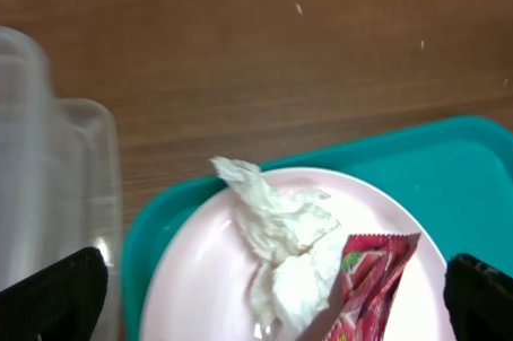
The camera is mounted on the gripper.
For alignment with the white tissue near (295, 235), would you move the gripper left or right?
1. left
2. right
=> 2.
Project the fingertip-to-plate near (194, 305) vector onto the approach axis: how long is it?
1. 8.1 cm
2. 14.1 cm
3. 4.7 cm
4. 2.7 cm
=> 1.
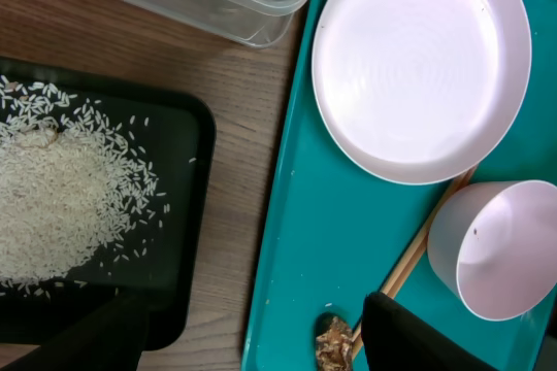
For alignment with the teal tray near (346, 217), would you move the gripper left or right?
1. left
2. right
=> 2.
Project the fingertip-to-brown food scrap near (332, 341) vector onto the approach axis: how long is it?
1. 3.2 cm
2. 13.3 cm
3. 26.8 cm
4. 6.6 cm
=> 2.
